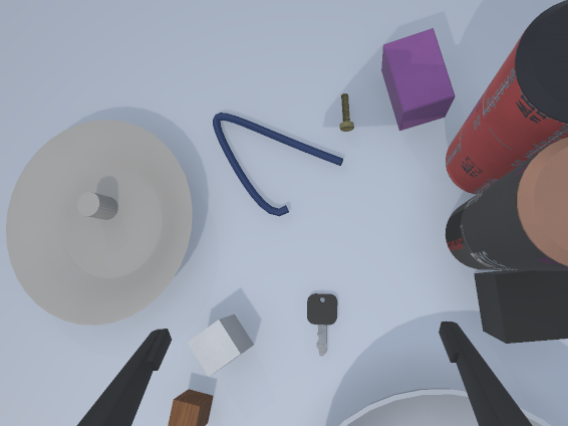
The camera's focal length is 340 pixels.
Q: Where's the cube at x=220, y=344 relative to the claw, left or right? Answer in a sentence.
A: Pretty sure it's left.
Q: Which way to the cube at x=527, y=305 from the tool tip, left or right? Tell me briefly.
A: The cube at x=527, y=305? right.
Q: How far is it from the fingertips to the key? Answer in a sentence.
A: It measures 0.141 m.
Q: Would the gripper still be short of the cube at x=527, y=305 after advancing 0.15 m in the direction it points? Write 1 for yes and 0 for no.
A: 0
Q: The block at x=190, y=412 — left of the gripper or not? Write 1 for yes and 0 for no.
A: 1
